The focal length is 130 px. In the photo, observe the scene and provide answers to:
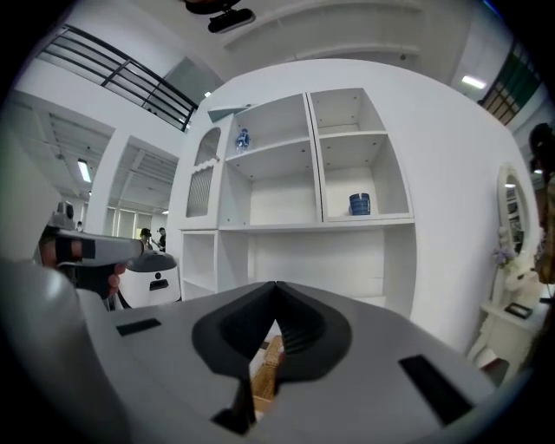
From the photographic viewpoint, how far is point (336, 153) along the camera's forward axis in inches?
19.26

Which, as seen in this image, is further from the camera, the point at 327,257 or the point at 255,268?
the point at 255,268

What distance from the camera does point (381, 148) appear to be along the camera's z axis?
408 millimetres

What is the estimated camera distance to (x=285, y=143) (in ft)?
1.521

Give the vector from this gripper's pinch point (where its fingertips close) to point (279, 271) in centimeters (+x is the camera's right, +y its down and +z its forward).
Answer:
(1.3, 23.2, 58.1)

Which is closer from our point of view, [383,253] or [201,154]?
[383,253]

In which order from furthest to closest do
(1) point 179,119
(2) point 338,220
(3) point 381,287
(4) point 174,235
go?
(1) point 179,119
(4) point 174,235
(3) point 381,287
(2) point 338,220

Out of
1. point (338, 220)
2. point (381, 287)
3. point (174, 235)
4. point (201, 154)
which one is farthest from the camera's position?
point (174, 235)

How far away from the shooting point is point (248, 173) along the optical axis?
0.685 metres

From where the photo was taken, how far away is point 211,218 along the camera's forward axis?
514 millimetres

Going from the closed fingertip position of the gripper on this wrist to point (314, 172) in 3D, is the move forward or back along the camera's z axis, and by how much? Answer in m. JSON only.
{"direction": "forward", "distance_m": 0.304}

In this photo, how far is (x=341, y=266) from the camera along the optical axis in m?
0.573

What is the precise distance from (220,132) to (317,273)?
0.902 m

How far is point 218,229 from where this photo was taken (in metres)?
0.507

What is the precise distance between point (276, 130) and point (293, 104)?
0.692ft

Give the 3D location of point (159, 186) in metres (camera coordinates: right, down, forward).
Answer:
(-2.903, -0.828, 2.507)

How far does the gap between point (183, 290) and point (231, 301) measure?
73.5 cm

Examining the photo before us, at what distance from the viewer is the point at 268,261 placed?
719 mm

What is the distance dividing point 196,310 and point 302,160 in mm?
621

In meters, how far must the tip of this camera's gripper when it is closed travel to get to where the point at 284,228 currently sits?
0.316

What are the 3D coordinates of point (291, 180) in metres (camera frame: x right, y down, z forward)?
(0.071, -0.211, 0.688)

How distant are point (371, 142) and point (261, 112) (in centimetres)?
57.1

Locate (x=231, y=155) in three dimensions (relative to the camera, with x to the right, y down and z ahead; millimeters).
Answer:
(-235, -323, 601)

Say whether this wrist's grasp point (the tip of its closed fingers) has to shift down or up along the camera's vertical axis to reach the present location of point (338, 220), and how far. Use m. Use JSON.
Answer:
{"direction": "up", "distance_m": 0.050}

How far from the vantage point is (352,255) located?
0.560 meters

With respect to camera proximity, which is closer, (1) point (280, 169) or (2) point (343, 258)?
(2) point (343, 258)

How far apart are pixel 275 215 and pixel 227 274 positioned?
373mm
